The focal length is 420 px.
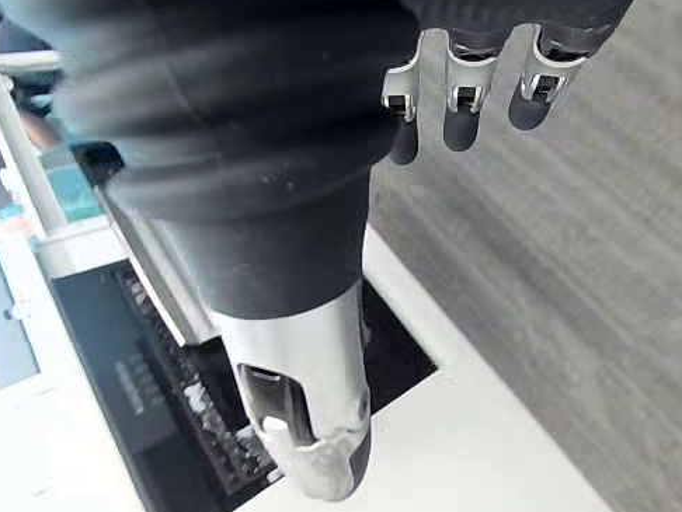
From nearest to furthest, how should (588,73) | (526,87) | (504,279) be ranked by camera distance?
(526,87) → (588,73) → (504,279)

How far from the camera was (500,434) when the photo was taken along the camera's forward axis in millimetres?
956

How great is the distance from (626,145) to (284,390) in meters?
0.664

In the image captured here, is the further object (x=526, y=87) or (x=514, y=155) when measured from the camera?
(x=514, y=155)

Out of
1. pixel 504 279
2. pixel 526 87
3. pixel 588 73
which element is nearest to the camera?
pixel 526 87

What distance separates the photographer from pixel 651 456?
0.694m

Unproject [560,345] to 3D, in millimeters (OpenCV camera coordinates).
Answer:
(405, 166, 762)

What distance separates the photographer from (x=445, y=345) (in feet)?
3.405

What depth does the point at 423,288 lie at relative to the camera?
1.003 meters

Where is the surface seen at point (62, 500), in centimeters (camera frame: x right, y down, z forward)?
(-50.5, 44.5, 77.6)

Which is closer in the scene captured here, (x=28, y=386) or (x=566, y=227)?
(x=566, y=227)

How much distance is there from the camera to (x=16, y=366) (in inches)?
38.75

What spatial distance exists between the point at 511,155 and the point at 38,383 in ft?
3.565

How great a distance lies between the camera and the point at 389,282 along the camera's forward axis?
1.095m

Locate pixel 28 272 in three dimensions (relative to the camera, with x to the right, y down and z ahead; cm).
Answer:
(-77.4, 4.3, 108.8)

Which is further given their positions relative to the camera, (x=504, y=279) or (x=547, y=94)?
(x=504, y=279)

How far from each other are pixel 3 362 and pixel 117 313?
10.83 inches

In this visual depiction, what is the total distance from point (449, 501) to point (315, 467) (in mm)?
900

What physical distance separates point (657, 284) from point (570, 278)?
0.126 m

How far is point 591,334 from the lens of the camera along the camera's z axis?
709 mm

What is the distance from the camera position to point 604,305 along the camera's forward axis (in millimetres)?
672

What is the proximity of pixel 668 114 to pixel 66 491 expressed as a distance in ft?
3.717

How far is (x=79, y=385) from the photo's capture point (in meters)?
0.871
